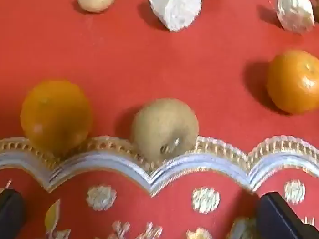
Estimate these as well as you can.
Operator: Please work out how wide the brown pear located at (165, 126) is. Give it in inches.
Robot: 1.1 inches.
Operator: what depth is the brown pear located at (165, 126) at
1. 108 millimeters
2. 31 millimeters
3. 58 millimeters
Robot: 1
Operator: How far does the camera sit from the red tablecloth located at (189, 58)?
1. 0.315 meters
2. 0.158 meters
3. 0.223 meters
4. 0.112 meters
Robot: 2
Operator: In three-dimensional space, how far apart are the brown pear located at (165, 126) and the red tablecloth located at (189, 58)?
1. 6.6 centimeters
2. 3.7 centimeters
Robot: 1
